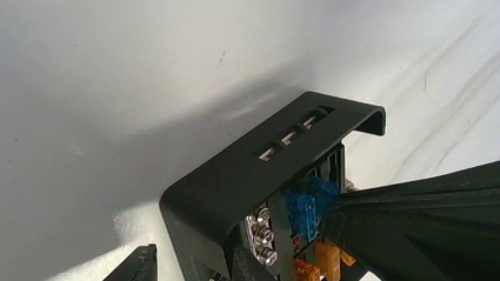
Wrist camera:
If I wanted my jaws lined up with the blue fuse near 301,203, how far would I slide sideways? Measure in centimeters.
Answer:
Close to 4.5 cm to the right.
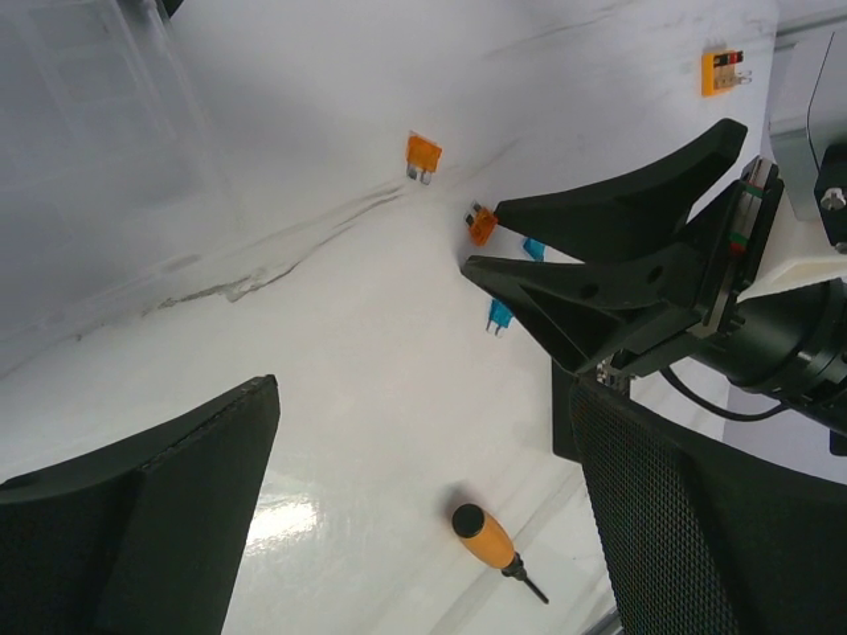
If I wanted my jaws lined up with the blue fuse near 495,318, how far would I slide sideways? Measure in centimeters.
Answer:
Close to 4.8 cm to the right.
